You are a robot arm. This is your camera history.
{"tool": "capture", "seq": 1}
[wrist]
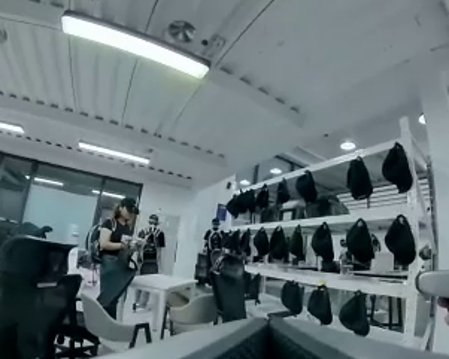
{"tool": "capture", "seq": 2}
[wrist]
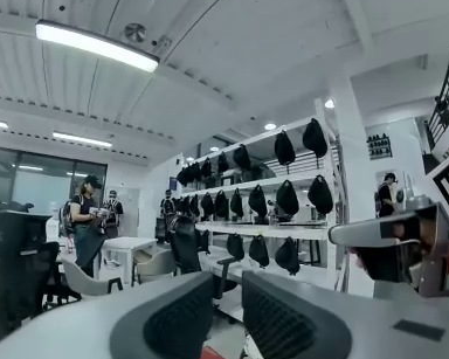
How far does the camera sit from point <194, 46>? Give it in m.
1.66 m
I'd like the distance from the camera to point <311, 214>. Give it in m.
2.71 m
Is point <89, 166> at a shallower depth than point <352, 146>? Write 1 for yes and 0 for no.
0
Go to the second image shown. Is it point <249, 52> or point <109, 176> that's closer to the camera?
point <249, 52>
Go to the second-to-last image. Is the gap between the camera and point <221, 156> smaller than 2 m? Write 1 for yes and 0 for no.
0
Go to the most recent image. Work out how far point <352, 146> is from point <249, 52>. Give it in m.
1.48 m
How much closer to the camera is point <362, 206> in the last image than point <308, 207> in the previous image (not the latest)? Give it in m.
0.49 m
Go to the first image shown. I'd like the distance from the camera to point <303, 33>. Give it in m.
1.66 m
